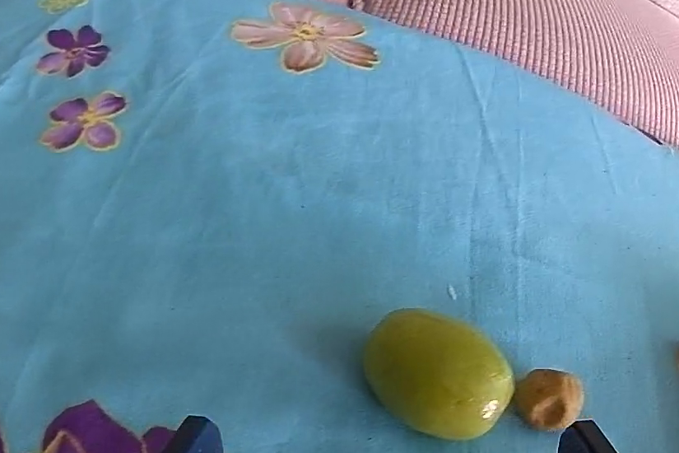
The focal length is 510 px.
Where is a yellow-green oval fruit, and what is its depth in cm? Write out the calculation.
Pixel: (434, 371)
Endpoints: (373, 330), (500, 415)
Size in pixels = √((500 − 373)² + (415 − 330)²) = 153 px
Actual size ≈ 4.8 cm
Distance from the camera = focal length × actual size ÷ size in pixels = 510 × 4.8 ÷ 153 = 16.0 cm
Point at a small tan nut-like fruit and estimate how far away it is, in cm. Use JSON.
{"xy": [549, 396], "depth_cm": 16.9}
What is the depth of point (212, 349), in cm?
15.8
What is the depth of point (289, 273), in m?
0.183
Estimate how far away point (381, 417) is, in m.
0.163
